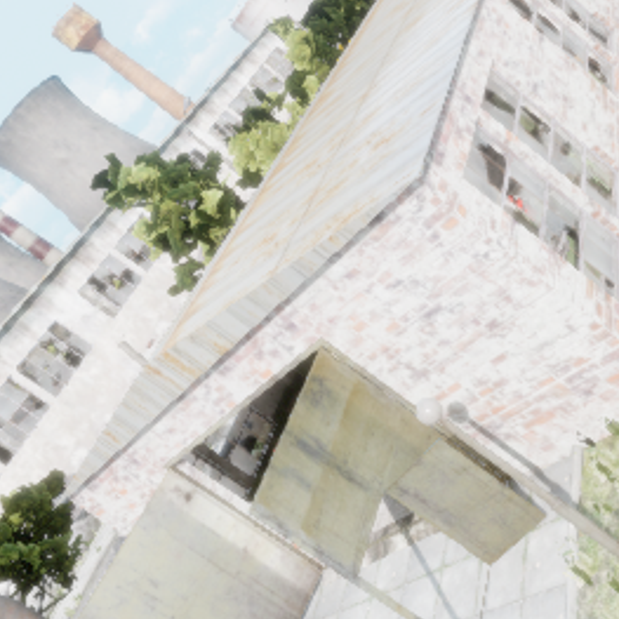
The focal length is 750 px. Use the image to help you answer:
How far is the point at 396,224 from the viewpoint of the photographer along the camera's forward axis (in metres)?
10.0

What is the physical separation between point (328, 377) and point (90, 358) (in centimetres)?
3431

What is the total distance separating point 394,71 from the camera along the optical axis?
14197mm

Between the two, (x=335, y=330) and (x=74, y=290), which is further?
(x=74, y=290)

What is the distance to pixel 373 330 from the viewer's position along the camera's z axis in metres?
11.6

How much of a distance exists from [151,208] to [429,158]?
829 inches

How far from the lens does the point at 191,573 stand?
1602 centimetres

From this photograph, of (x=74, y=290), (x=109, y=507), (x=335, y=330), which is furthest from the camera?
(x=74, y=290)

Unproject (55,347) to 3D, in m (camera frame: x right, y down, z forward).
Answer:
(-22.07, 2.52, 69.78)

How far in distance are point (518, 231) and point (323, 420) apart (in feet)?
13.2

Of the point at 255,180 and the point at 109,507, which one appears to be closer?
the point at 109,507

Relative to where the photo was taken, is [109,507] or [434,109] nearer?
[434,109]

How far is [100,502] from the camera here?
1816cm

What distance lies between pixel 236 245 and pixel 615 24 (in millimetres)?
11152

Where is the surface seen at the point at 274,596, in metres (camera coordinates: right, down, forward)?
(-0.63, 5.39, 16.58)

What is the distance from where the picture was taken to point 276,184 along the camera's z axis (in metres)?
15.6

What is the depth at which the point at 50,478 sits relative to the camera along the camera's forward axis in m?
21.9

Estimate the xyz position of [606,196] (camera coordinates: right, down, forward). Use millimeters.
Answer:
(5919, -2280, 14556)

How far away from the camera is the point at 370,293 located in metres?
11.1

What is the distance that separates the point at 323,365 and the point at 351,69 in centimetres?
930

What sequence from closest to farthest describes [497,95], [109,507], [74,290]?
[109,507], [497,95], [74,290]

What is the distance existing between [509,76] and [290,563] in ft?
35.0

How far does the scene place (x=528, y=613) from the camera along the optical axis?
11.3m
